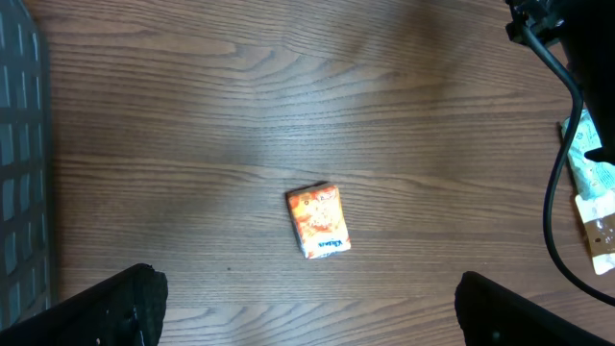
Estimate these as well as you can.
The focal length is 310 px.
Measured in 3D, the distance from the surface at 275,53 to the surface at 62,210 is 25.7 cm.
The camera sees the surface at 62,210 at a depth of 29.5 cm.
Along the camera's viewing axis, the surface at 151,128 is 30.3 cm out.
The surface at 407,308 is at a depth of 41.2 cm.
